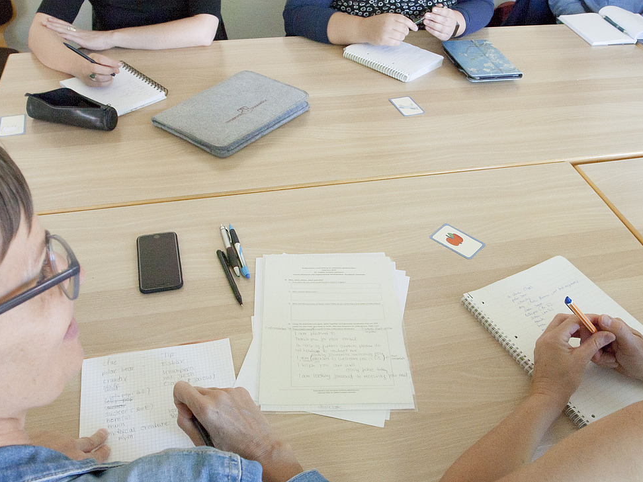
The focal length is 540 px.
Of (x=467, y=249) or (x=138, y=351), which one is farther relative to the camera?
(x=467, y=249)

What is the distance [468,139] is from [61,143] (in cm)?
101

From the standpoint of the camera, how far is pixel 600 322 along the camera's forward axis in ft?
2.79

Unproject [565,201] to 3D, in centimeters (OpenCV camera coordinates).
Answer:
(53, -9, 119)

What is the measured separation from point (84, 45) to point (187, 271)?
1.04 m

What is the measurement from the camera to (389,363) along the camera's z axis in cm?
87

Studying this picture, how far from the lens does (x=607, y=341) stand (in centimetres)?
83

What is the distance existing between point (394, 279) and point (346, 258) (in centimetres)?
10

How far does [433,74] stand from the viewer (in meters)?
1.66

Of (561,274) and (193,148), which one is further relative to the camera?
(193,148)

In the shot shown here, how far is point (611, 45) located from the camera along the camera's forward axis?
1852 millimetres

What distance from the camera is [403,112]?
4.80ft

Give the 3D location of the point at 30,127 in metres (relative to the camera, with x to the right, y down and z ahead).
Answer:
(-0.73, -0.29, 1.34)

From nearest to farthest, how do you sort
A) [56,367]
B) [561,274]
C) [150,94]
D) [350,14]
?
[56,367]
[561,274]
[150,94]
[350,14]

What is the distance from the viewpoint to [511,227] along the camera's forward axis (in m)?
1.12

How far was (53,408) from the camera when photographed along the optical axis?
79 cm

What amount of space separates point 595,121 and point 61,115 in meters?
1.38

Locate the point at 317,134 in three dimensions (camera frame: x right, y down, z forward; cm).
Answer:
(-1, -27, 136)

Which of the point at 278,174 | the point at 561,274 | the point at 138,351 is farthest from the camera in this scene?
the point at 278,174

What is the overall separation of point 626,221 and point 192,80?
3.84ft

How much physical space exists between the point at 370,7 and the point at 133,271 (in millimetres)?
1346

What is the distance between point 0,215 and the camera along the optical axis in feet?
1.73

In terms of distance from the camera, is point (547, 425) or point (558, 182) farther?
point (558, 182)
